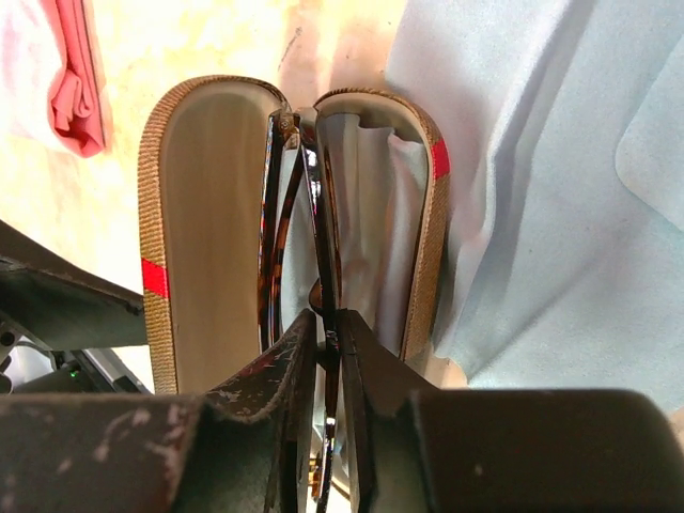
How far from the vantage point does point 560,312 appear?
0.400 ft

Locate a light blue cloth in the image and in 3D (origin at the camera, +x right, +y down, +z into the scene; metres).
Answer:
(534,160), at (0.053, -0.027, 0.115)

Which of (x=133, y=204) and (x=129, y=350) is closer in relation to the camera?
(x=133, y=204)

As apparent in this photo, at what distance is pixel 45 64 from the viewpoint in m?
0.264

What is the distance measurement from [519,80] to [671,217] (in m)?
0.050

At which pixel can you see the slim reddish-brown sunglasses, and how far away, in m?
(321, 214), 0.120 m

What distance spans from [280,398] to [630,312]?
9.6 cm

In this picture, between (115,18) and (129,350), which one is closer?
(115,18)

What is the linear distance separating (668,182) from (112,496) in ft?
0.384

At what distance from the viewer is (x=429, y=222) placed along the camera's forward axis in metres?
0.123

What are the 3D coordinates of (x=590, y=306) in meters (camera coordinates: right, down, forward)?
(0.069, 0.013, 0.116)

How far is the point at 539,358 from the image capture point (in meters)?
0.130

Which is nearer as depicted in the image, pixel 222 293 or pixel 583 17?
pixel 583 17

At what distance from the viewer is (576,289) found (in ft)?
0.385

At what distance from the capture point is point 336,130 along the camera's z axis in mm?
138

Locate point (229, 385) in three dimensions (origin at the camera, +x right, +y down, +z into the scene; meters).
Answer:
(-0.022, 0.025, 0.082)

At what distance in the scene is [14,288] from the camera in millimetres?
144

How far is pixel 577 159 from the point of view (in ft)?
0.355

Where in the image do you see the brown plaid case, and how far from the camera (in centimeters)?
(203,235), 12.0 centimeters
